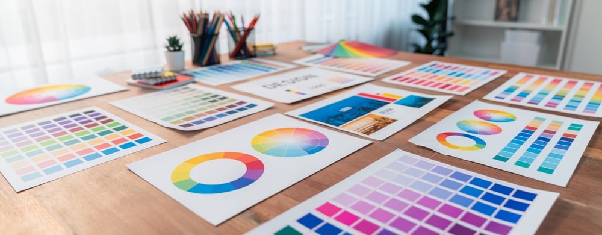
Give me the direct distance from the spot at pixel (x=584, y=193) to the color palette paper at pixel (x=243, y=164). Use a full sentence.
The distance separating the spot at pixel (x=584, y=193) and the color palette paper at pixel (x=243, y=164) is roughly 17.9 in.
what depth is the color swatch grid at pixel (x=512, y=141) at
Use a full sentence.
The depth at the color swatch grid at pixel (x=512, y=141) is 34.6 in.
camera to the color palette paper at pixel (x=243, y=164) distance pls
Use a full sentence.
In this image, the depth of the color palette paper at pixel (x=243, y=164) is roughly 31.7 in.
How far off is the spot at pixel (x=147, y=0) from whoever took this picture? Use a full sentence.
Looking through the camera, the spot at pixel (x=147, y=0) is about 71.7 in away.
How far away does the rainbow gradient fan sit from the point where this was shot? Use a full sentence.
Measured from the camera, the rainbow gradient fan is 64.1 in away.
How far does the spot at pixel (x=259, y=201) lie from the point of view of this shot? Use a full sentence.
From where the picture was taken, the spot at pixel (x=259, y=201) is about 28.1 in away.
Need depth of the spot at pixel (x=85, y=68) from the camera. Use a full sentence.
Relative to the camera, the spot at pixel (x=85, y=68) sits at a depth of 68.5 in.
